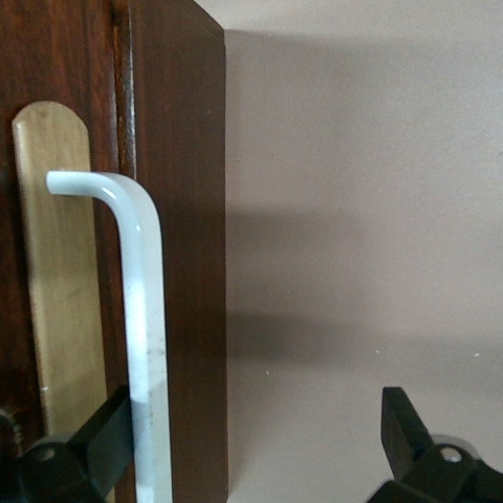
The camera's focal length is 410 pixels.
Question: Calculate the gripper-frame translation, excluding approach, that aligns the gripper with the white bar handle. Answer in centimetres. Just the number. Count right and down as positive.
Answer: -3.6, -8.0

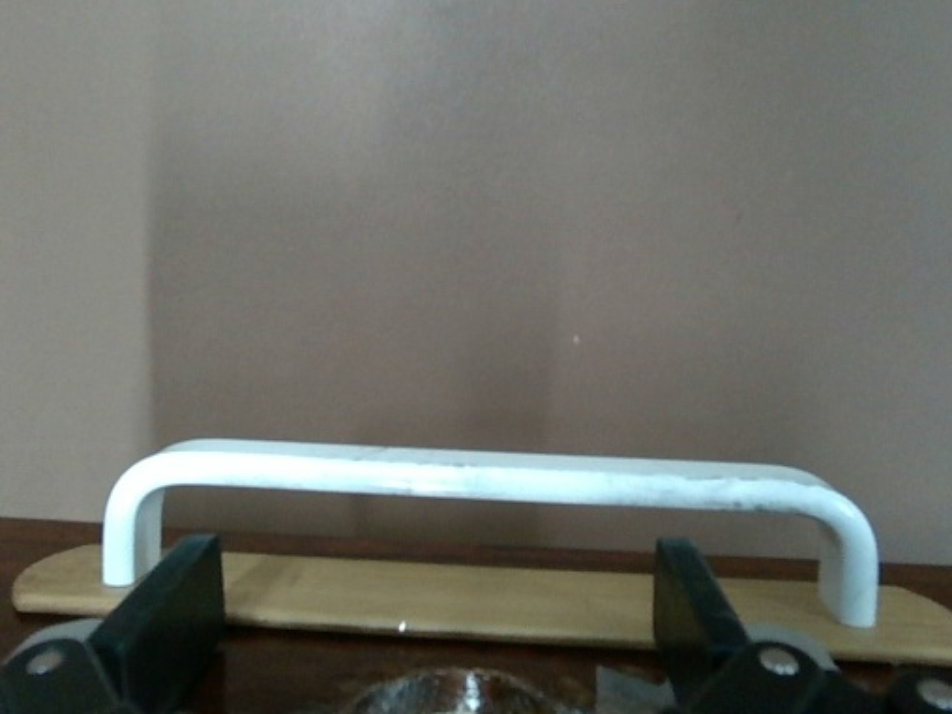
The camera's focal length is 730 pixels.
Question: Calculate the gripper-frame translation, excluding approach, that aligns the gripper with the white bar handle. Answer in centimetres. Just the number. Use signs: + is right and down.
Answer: -5.3, -2.5

